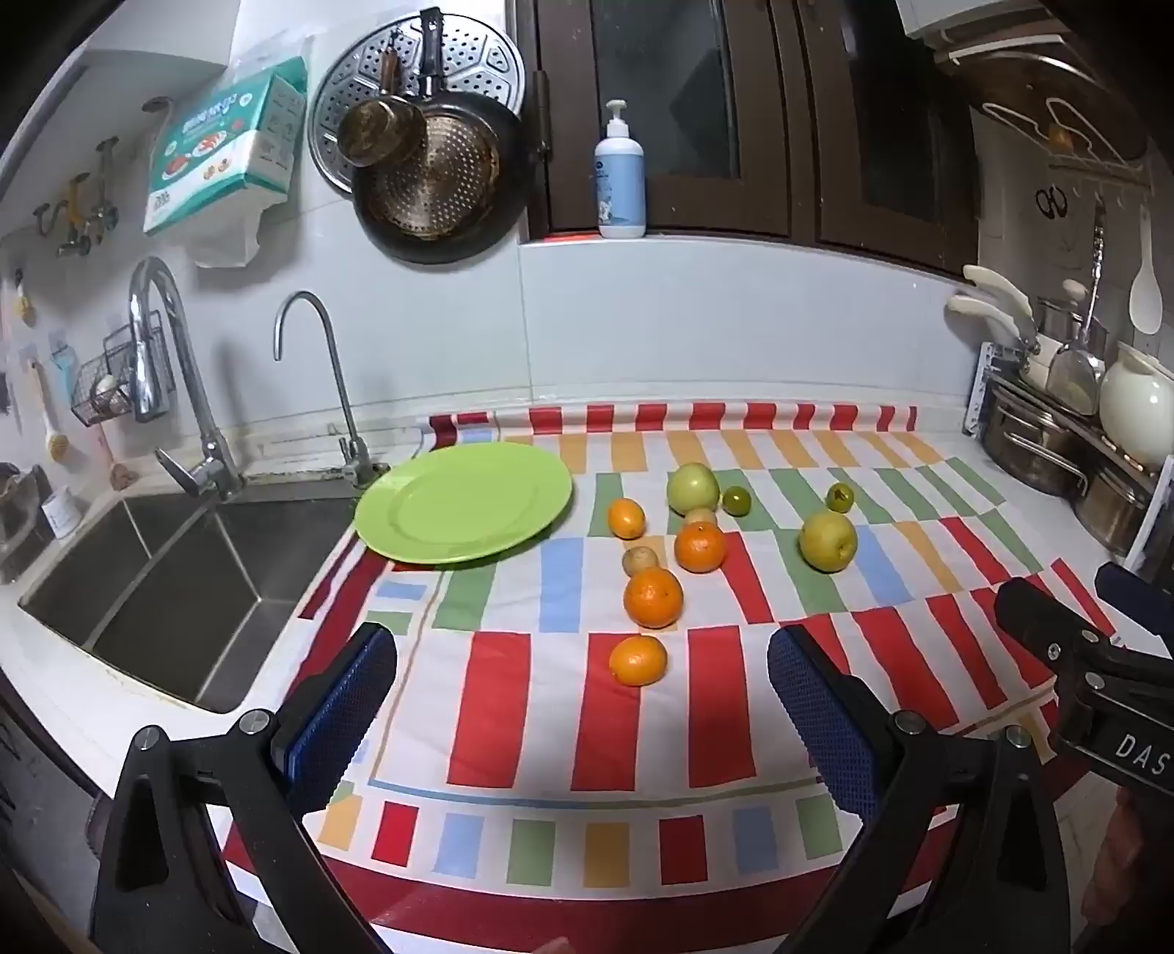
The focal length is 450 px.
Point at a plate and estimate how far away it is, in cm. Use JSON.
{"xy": [467, 501], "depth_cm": 45.1}
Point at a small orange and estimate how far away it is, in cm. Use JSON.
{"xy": [698, 548], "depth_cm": 33.7}
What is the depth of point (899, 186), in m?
0.44
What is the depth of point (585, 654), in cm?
28.7
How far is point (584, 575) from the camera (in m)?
0.35
